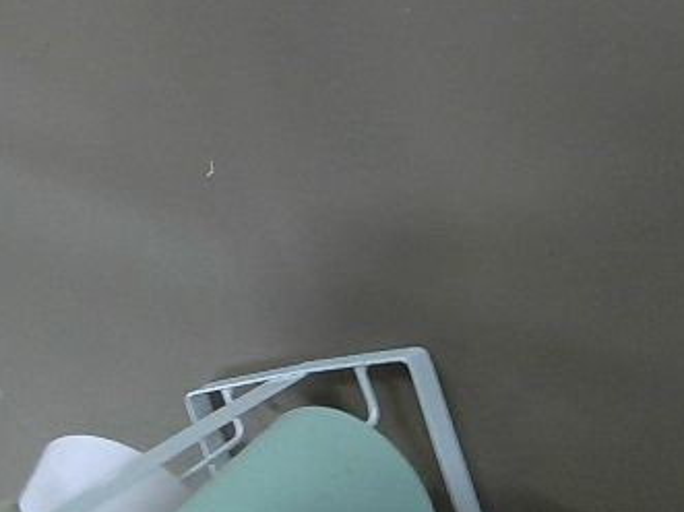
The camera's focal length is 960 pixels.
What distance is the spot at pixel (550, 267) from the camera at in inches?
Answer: 14.2
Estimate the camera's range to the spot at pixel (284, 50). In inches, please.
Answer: 15.8
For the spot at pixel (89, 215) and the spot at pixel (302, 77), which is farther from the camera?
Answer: spot at pixel (89, 215)
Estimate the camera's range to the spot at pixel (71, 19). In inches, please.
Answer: 18.2
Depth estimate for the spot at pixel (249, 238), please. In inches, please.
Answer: 17.1
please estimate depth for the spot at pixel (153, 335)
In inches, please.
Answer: 19.0
